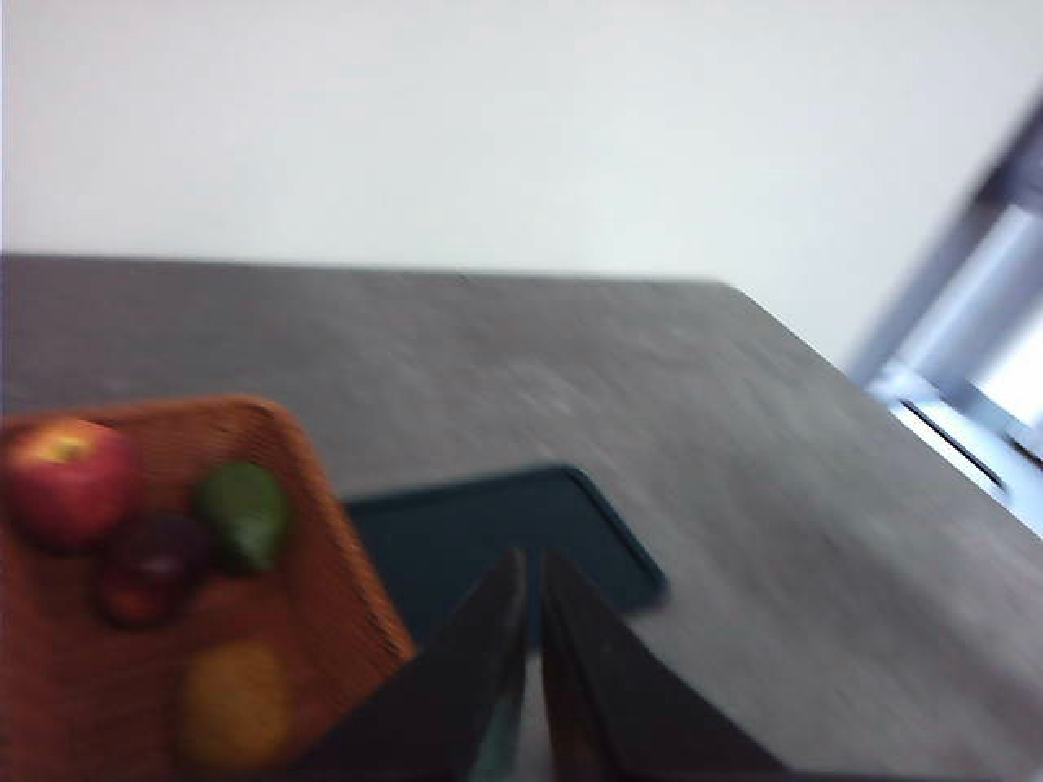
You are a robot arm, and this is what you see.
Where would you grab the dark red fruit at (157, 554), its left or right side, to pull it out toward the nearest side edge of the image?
left
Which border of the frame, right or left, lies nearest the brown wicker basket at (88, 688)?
left
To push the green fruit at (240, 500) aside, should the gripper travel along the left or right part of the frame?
left
